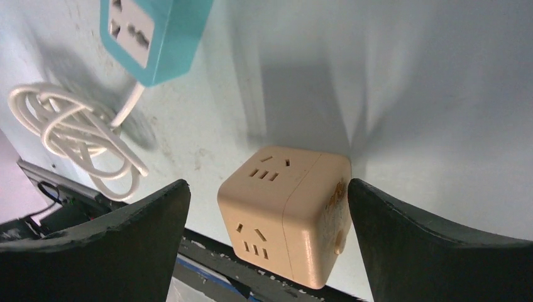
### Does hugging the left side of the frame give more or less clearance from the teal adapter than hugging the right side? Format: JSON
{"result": "less"}

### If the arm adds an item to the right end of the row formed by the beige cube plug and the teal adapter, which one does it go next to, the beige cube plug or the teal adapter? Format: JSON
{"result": "the beige cube plug"}

